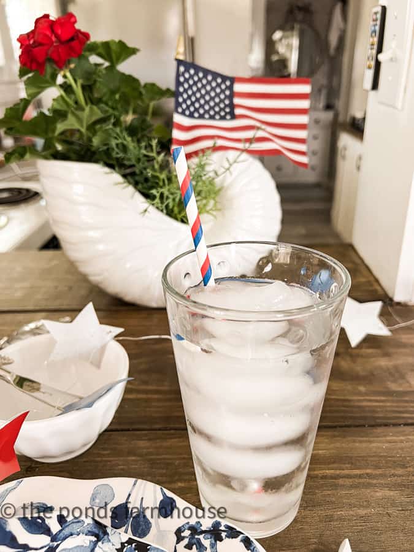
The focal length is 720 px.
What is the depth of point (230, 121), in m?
0.68
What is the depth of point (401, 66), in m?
0.59
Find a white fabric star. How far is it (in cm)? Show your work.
Location: (81, 337)
Opposite edges: (56, 341), (122, 328)
Span in pixels = √((122 - 56)² + (341 - 328)²) = 67 px
True span ≈ 4.4 cm
Distance from the camera = focal length × true span / span in pixels = 720 × 4.4 / 67 = 47.3 cm
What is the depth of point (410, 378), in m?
0.48
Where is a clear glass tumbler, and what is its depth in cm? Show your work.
Location: (253, 371)
Opposite edges: (251, 533), (256, 241)
Span in pixels = √((256 - 251)² + (533 - 241)²) = 292 px
True span ≈ 14.5 cm
Distance from the camera = focal length × true span / span in pixels = 720 × 14.5 / 292 = 35.8 cm
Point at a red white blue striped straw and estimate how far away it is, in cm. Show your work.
Location: (192, 215)
Opposite edges: (176, 148), (210, 285)
Span in pixels = √((210 - 176)² + (285 - 148)²) = 141 px
True span ≈ 7.5 cm
Distance from the camera = focal length × true span / span in pixels = 720 × 7.5 / 141 = 38.3 cm
